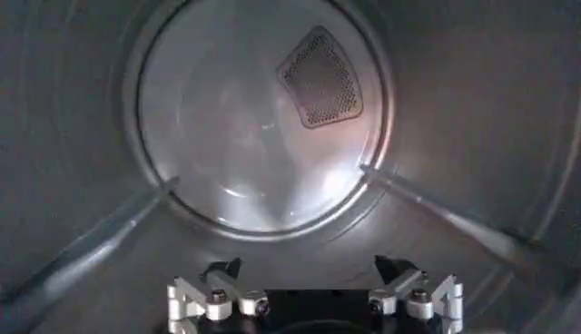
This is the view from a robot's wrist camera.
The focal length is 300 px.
If I'm looking through this camera, how far away is the surface at (330, 208)? In meters, please. I'd estimate 0.825 m.
does the surface at (405, 128) sit closer to the lens than the surface at (67, 62) does
(Y/N) N
Okay, the surface at (105, 164) versus the surface at (216, 142): which one's closer to the camera? the surface at (105, 164)
How far does the camera sit from the surface at (227, 252)? In meters, please. 0.753 m.
How far back from the lens is the surface at (497, 147)? In meters, please. Roughly 0.467 m from the viewpoint.
